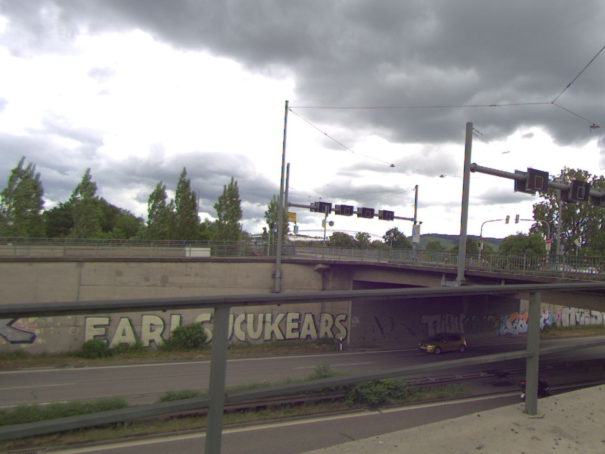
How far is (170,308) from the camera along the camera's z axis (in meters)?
32.7

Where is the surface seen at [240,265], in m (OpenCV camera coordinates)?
(-4.50, 2.80, 34.71)

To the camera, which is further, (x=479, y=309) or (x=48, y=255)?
(x=479, y=309)

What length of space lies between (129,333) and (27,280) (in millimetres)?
6536

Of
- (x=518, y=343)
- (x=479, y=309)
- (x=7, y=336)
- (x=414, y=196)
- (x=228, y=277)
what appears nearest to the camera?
(x=7, y=336)

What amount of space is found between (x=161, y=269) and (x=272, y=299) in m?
8.25

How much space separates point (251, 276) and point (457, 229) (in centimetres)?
1667

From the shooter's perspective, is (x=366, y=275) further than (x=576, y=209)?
No

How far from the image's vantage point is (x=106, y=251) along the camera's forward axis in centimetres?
3129

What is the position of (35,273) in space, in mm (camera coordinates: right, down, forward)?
(-15979, 2762, 29773)

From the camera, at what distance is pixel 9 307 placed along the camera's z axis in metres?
24.0

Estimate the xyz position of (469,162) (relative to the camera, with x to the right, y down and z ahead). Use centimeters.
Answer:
(919, -342, 2445)

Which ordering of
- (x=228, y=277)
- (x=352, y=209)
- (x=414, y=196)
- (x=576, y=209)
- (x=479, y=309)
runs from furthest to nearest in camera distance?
(x=576, y=209), (x=414, y=196), (x=352, y=209), (x=479, y=309), (x=228, y=277)

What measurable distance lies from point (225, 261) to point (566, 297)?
22848mm

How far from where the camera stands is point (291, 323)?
3612cm

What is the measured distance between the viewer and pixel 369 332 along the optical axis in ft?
127

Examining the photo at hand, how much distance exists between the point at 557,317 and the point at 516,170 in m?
33.4

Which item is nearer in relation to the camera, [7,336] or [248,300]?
[7,336]

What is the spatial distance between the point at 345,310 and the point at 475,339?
13.2 m

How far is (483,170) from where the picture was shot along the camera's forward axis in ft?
82.5

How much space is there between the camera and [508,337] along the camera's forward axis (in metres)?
42.0

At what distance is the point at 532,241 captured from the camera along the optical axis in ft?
225

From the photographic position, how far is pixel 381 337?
39009 millimetres
